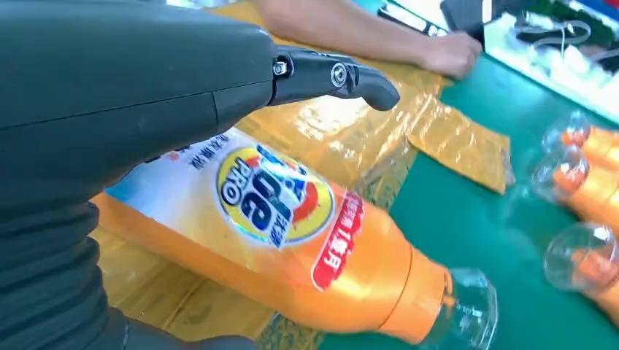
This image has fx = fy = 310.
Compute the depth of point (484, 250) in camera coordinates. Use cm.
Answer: 25.9
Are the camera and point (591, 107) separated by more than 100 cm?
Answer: no
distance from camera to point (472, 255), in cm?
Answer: 25.1
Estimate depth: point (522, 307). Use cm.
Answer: 22.6
